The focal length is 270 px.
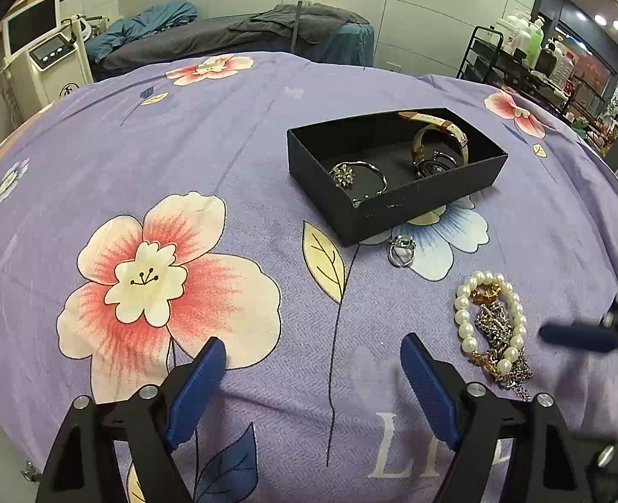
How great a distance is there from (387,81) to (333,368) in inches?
17.82

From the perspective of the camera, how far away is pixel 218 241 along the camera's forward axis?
0.168 metres

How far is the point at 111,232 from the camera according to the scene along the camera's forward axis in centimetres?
16.5

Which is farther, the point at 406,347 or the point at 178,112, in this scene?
the point at 178,112

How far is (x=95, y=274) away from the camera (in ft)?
0.467

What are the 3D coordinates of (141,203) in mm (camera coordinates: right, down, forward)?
(-138, -41, 184)

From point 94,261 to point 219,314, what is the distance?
0.369 feet

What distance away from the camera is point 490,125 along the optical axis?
12.17 inches

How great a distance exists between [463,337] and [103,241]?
0.258 metres

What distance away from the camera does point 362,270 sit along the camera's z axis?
164mm

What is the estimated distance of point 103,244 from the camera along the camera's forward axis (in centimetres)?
15.8

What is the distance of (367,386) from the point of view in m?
0.120

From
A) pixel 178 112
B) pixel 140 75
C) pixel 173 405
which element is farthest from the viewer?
pixel 140 75

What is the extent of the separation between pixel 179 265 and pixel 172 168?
4.42 inches

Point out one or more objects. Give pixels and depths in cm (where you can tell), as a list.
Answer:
- pearl bracelet (488, 320)
- silver ring (401, 249)
- beige-strapped watch (439, 147): 26.0 cm
- silver bangle (357, 177)
- black box (397, 203): 16.5 cm
- treatment bed (237, 30)

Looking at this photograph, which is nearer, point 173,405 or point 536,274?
point 173,405

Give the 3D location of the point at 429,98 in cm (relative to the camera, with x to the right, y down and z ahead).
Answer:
(19.1, -25.0, 34.5)

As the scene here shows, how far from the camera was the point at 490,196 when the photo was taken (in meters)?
0.217
